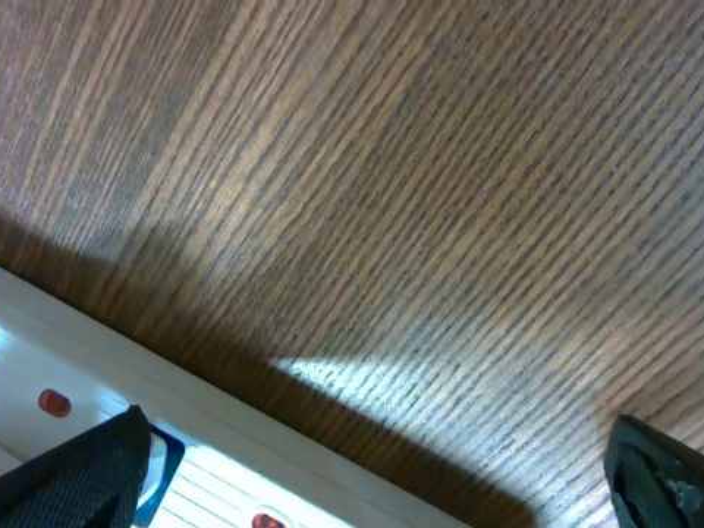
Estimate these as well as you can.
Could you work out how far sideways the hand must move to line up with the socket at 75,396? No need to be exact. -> 3 inches left.
